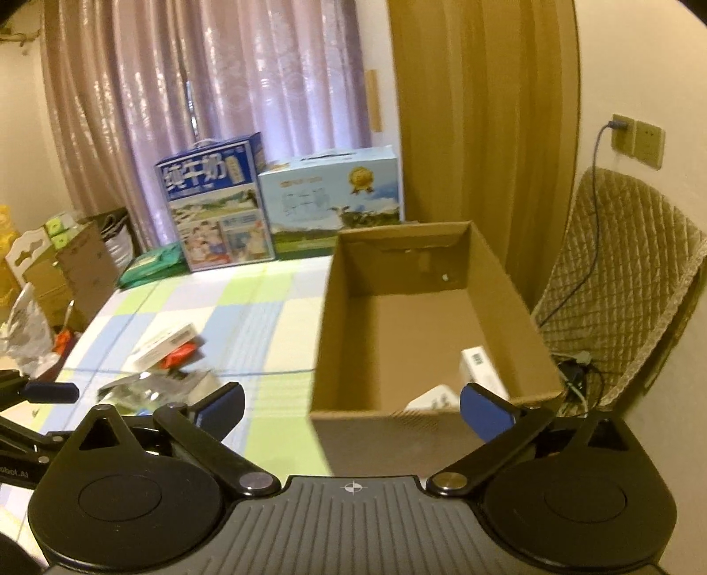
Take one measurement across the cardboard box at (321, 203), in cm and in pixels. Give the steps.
Physical size ≈ 26.9 cm
Edge pixels: (267, 213), (399, 191)
Size in the image = √((399 − 267)² + (213 − 191)²) = 134 px
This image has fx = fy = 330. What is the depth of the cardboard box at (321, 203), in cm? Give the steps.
Depth = focal length × physical size / size in the image = 330 × 26.9 / 134 = 66.2 cm
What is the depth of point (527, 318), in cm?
30.7
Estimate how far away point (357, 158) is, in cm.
60.0
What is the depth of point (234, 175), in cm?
59.6
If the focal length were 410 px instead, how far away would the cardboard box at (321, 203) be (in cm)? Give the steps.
Depth = focal length × physical size / size in the image = 410 × 26.9 / 134 = 82.3 cm
